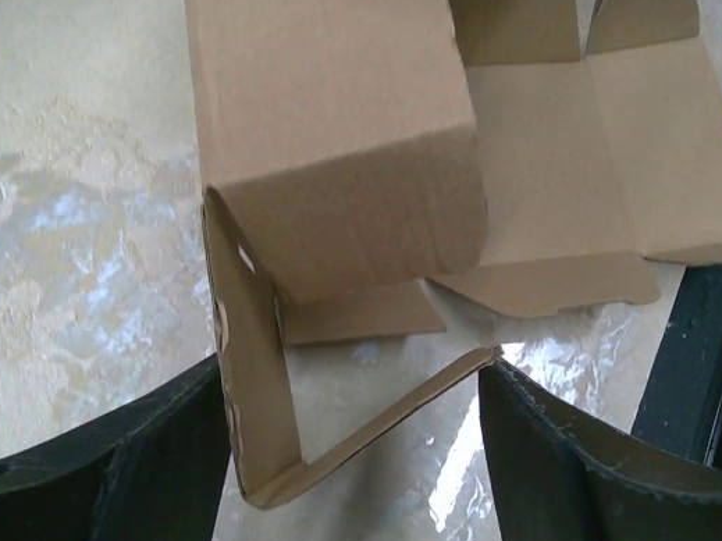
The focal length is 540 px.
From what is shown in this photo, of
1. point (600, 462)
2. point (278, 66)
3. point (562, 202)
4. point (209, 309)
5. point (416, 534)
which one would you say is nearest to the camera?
point (600, 462)

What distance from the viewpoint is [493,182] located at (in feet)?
0.775

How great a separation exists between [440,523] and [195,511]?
4.33 inches

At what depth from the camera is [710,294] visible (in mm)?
233

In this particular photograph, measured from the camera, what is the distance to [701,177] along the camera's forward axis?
234mm

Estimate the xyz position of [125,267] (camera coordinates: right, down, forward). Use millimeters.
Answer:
(-91, -1, 214)

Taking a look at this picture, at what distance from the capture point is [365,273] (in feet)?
0.456

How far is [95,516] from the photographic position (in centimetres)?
7.4

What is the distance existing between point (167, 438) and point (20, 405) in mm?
130

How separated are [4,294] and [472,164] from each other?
0.185 m

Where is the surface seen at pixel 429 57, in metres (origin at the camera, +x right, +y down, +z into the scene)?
(0.014, -0.044, 0.112)

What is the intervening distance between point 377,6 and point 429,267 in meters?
0.062

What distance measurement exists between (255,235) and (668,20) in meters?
0.227

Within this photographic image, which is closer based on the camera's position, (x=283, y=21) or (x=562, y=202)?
(x=283, y=21)

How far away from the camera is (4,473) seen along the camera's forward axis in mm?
73

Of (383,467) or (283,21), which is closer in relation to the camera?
(283,21)

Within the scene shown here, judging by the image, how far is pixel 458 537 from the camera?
0.629 feet

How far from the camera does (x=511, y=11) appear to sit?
228 millimetres

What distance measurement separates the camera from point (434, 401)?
206 mm

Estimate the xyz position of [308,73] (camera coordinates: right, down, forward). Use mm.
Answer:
(-11, -42, 117)

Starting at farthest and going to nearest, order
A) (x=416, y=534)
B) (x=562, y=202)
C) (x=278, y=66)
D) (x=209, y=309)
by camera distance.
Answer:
(x=562, y=202), (x=209, y=309), (x=416, y=534), (x=278, y=66)

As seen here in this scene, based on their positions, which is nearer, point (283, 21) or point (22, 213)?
point (283, 21)

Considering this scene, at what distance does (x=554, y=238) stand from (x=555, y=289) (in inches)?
0.97
